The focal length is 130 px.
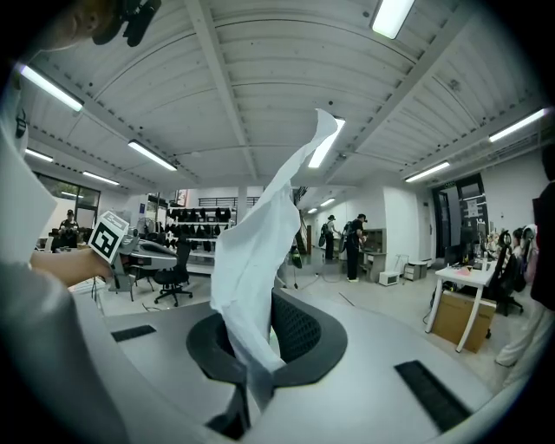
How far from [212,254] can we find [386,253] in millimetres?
4273

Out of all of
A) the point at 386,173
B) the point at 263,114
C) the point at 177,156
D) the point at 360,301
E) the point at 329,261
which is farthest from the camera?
the point at 329,261

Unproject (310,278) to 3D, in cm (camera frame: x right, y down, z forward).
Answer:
(93.4, 146.2, 323.8)

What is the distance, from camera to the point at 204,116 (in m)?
1.481

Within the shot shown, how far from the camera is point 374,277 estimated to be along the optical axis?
2.609 meters

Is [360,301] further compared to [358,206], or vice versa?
[358,206]

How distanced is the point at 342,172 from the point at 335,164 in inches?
20.84

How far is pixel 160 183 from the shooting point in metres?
3.558

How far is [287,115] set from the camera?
158.2 cm

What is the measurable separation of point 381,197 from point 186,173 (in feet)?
17.066

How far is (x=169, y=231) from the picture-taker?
3.061 m

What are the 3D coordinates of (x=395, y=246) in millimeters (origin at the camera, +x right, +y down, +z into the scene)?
(3008, 588, 2578)

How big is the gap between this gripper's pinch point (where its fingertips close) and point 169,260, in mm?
270

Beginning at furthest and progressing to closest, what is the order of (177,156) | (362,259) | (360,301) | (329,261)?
(329,261) → (362,259) → (177,156) → (360,301)

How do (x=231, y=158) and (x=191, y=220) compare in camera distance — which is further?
(x=191, y=220)

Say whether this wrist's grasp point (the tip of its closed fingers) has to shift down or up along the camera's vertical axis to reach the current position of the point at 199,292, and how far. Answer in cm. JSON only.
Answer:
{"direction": "down", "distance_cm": 130.7}

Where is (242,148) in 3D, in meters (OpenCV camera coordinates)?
(-0.582, -1.319, 2.111)

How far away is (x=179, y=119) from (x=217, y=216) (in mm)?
2219

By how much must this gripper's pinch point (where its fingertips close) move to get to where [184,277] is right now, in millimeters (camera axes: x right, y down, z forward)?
(-1555, 889, 1795)

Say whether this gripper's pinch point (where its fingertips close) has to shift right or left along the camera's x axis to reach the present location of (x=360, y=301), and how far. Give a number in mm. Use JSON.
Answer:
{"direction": "right", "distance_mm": 1529}

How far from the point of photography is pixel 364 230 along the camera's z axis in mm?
3437

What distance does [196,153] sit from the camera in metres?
2.005

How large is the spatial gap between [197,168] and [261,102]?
255.7cm

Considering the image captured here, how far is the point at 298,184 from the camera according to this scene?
369.4cm

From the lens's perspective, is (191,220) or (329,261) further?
(329,261)

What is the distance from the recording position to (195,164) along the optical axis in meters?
2.828

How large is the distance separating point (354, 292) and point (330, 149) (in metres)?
2.931
